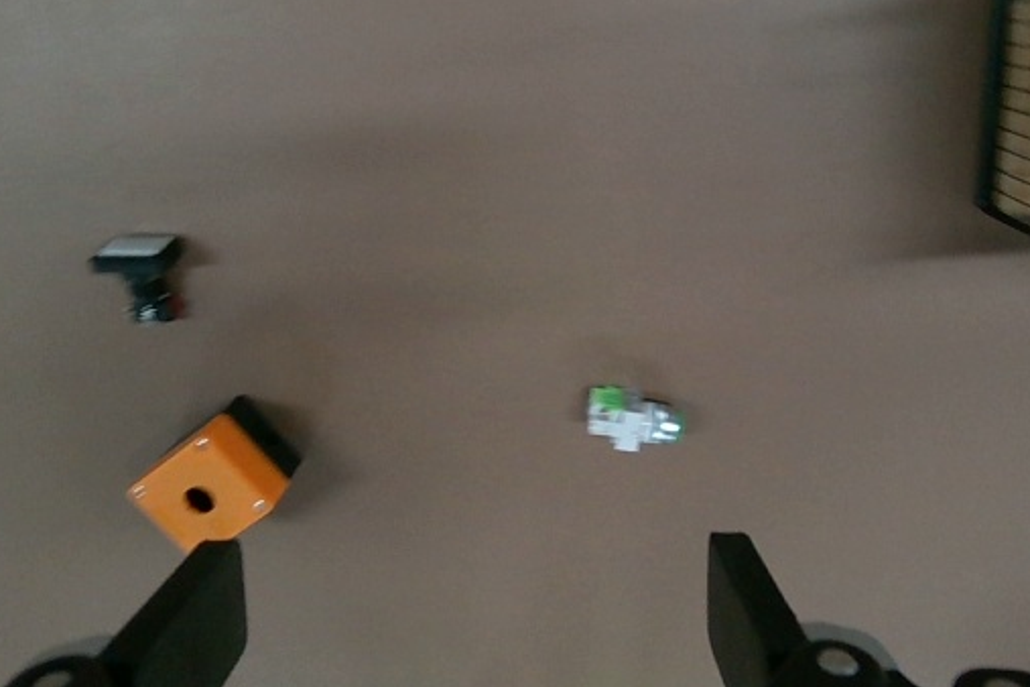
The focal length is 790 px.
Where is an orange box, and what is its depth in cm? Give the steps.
Pixel: (214, 476)
Endpoints: (185, 442), (253, 522)
Span in pixels = √((253 − 185)² + (522 − 442)²) = 105 px
True span ≈ 7.3 cm
Depth = focal length × true span / span in pixels = 790 × 7.3 / 105 = 54.9 cm
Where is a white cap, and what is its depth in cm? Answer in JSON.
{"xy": [141, 267], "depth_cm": 53.0}
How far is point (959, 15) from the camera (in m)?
0.47
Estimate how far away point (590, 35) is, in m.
0.49
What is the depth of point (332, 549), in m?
0.63
